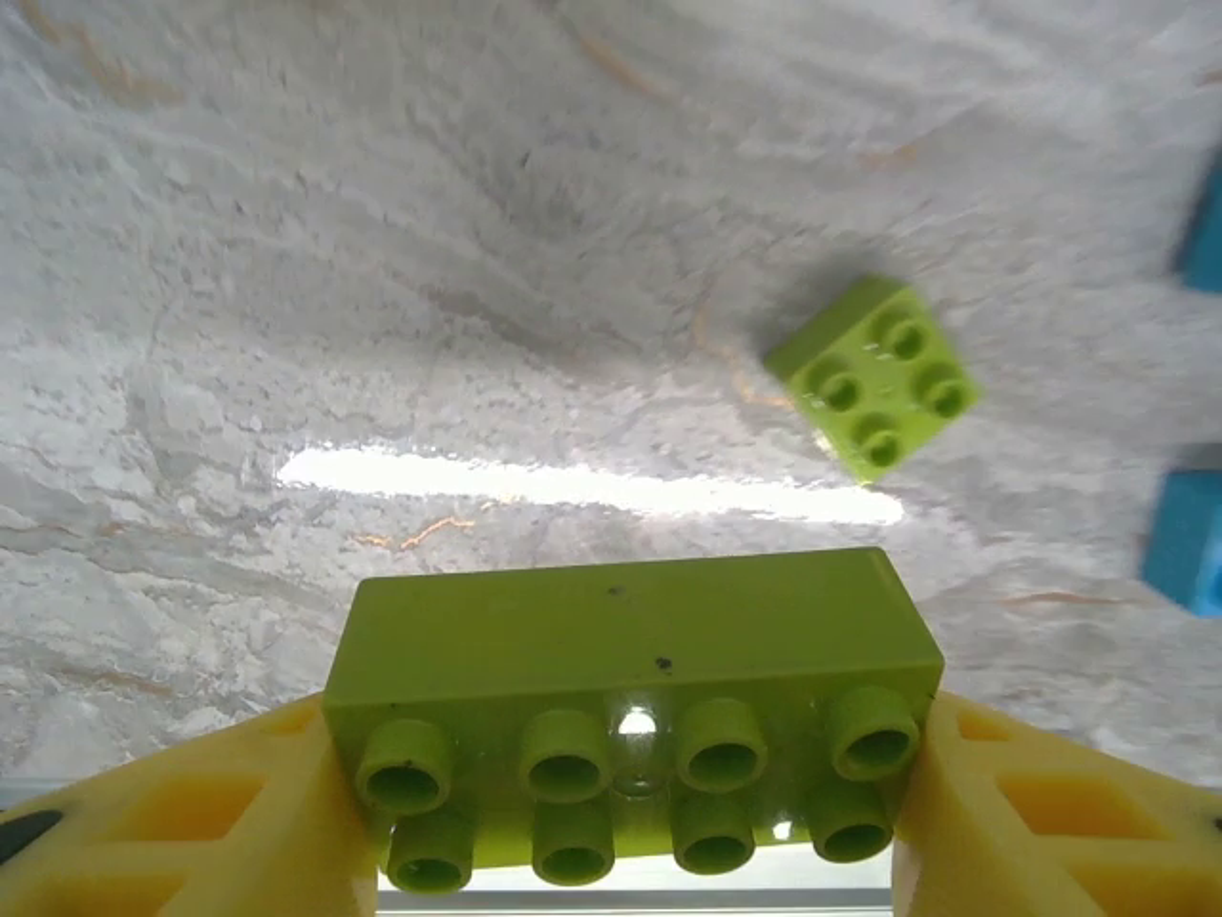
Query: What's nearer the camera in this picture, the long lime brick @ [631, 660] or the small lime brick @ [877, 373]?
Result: The long lime brick, by the look of it.
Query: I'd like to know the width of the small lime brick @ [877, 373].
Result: About 3.2 cm.
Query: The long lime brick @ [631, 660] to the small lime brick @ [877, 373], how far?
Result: roughly 9.8 cm
